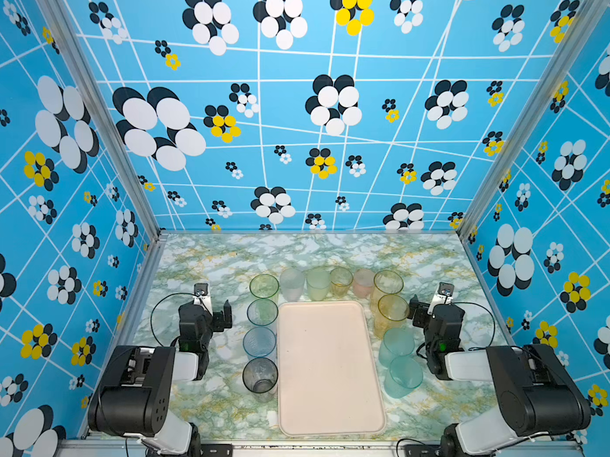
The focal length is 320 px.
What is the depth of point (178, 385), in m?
0.87
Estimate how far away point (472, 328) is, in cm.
97.0
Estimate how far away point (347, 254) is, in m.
1.16
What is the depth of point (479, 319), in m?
0.99
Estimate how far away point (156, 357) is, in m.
0.50
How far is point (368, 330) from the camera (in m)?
0.95
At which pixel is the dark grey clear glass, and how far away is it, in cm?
(260, 379), 86.4 cm
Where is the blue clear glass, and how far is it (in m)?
(260, 341), 0.864 m
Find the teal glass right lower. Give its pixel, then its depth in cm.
(402, 378), 87.3 cm
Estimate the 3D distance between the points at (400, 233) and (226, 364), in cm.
79.1
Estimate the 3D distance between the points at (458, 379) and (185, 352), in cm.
56.7
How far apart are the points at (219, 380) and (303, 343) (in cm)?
25.3
